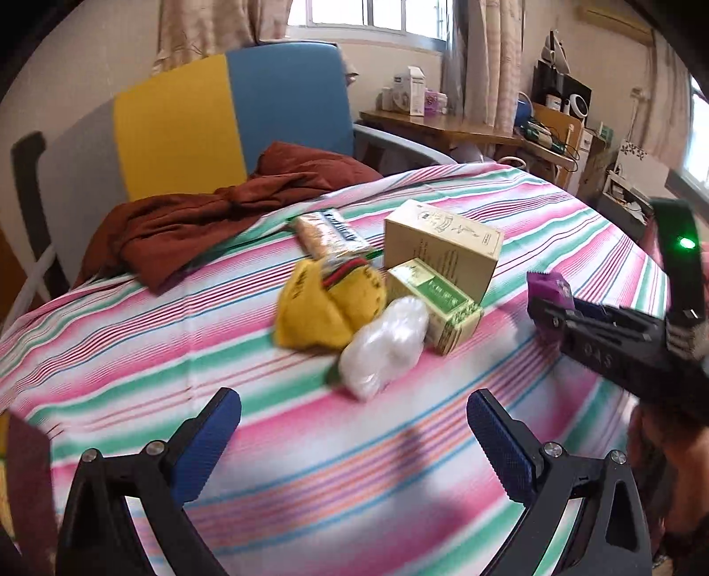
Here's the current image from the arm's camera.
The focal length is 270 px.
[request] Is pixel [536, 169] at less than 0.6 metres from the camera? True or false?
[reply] False.
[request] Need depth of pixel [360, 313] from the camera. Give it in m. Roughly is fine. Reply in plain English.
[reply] Depth: 0.16 metres.
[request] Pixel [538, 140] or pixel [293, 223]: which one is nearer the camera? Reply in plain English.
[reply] It looks like pixel [293, 223] is nearer.
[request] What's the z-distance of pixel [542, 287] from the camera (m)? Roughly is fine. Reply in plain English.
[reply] I'd say 0.18 metres.
